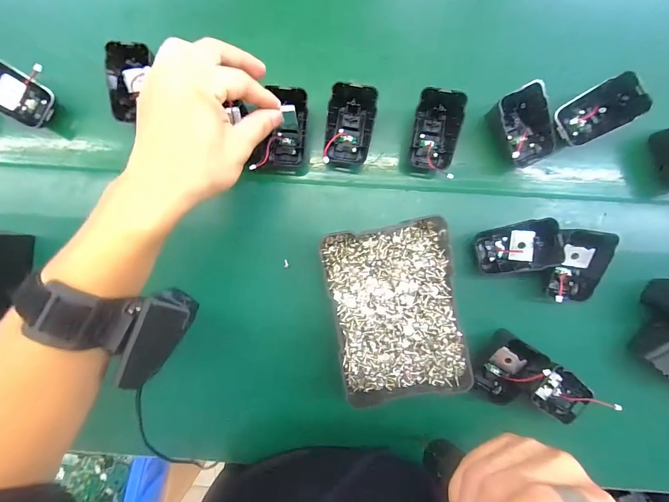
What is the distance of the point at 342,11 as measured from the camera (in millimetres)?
413

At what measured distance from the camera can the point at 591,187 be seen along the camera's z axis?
1.066ft

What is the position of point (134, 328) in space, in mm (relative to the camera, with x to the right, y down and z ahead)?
(-132, 51, 209)

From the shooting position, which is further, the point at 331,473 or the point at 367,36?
the point at 367,36

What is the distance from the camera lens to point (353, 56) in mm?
442

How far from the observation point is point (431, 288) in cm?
28.6

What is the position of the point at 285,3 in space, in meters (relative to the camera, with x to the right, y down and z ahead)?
(-0.061, -0.311, 0.397)

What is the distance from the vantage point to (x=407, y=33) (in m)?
0.420

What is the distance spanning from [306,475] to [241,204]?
0.879ft

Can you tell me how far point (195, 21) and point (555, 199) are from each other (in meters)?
0.439

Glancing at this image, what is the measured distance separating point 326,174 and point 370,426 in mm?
266

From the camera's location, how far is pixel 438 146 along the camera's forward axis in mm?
312

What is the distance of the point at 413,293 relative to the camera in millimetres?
291

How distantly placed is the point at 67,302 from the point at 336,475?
243 millimetres

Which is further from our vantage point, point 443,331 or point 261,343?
point 261,343

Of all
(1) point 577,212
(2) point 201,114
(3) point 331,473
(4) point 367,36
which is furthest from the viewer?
(4) point 367,36

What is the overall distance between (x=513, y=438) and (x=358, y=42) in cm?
47.7

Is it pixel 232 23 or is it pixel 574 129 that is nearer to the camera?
pixel 574 129

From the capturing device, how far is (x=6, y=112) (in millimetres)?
310

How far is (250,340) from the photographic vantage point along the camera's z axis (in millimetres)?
353

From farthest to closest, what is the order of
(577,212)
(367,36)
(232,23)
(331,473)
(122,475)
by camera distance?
1. (122,475)
2. (367,36)
3. (232,23)
4. (577,212)
5. (331,473)

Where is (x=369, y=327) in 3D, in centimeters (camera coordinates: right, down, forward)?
(3.2, 6.9, 28.5)

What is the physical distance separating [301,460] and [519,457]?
0.203m
